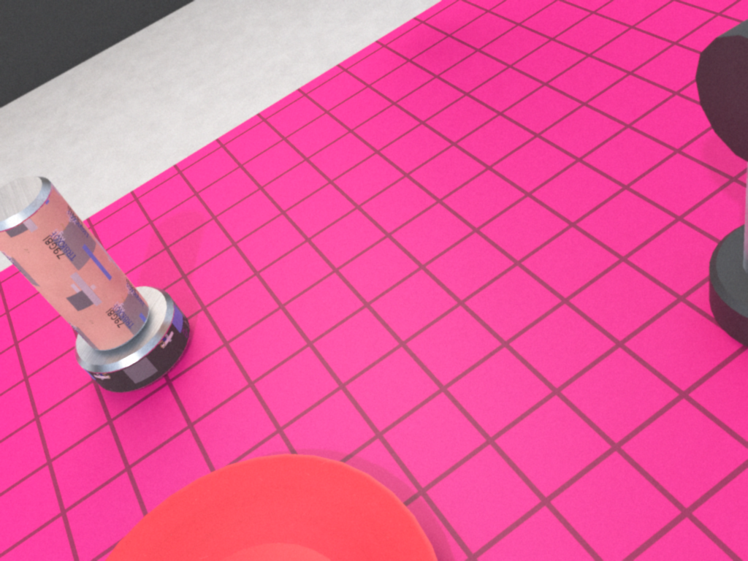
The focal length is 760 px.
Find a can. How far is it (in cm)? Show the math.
Position in the image: (142, 350)
Edges: (92, 378), (179, 307)
Size in pixels = √((179 − 92)² + (378 − 307)²) = 112 px
Actual size ≈ 8.2 cm
Depth = focal length × actual size / size in pixels = 760 × 8.2 / 112 = 55.6 cm
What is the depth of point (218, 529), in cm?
46.8
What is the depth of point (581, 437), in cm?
44.4
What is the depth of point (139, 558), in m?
0.46
